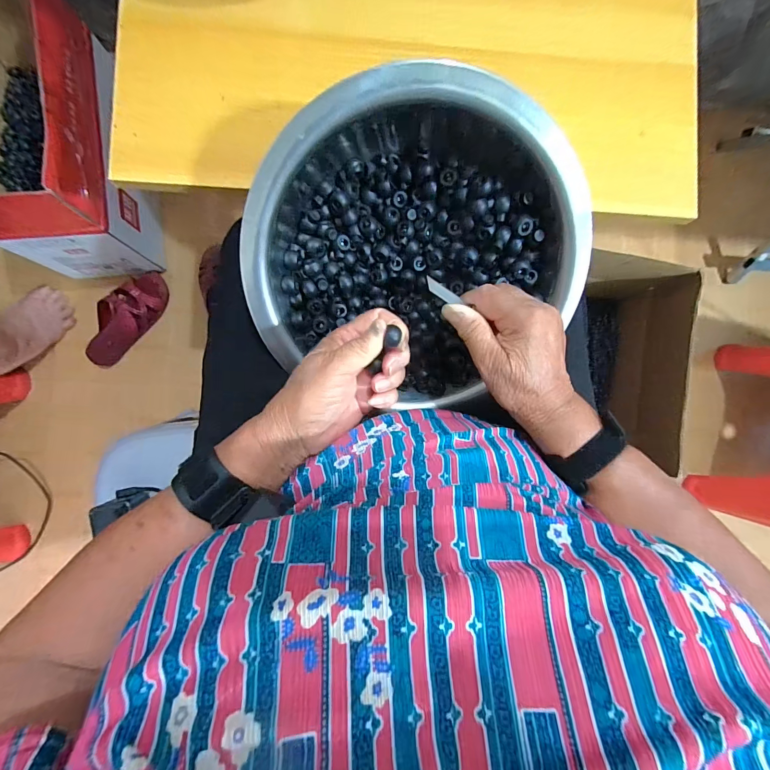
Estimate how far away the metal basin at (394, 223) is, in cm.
31.9
